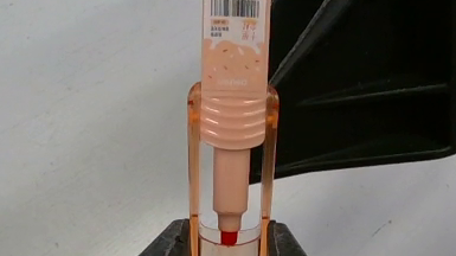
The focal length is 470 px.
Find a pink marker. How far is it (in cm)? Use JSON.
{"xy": [233, 106], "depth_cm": 13.0}
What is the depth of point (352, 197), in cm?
36.6
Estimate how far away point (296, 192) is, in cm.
35.8
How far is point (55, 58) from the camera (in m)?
0.36
